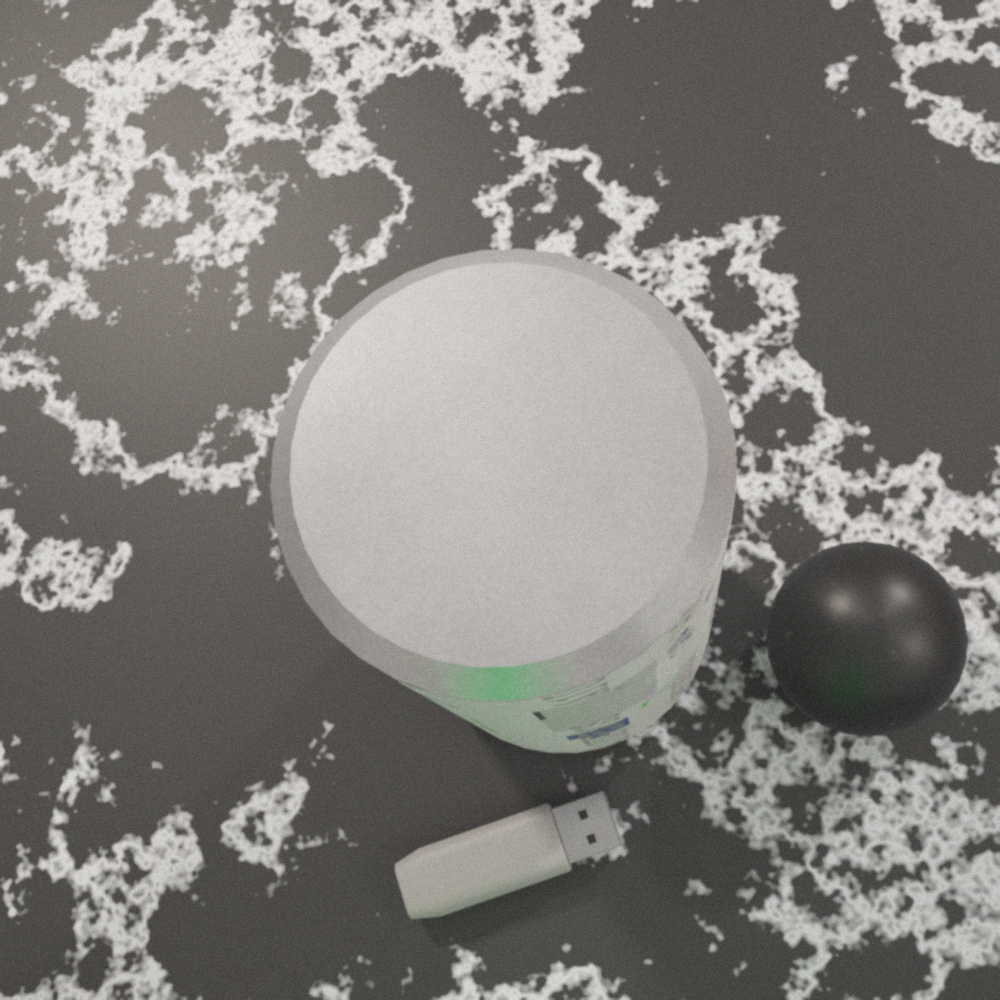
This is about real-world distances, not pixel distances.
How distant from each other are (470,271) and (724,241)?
143 mm

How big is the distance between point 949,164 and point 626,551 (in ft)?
0.613

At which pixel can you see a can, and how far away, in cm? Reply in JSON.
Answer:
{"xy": [512, 494], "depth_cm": 17.5}

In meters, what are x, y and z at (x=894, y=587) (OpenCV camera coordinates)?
(0.076, 0.017, 0.248)

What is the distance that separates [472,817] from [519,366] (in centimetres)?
13.8

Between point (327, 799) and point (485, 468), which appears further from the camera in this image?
point (327, 799)

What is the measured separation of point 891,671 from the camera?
24.5 centimetres

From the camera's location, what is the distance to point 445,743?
29.0cm

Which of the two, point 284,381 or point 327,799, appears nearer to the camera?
point 327,799

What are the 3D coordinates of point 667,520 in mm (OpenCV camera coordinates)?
(22, 3, 172)

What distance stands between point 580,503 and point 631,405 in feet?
0.051

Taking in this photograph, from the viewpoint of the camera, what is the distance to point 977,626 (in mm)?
281

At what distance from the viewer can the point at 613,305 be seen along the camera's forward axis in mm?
180

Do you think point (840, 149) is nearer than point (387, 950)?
No

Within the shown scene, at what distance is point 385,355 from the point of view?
7.19 inches

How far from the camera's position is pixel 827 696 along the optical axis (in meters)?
0.251

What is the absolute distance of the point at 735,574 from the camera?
291 millimetres

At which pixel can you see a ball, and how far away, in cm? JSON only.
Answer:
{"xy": [867, 638], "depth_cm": 24.5}

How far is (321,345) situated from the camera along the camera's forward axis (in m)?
0.188
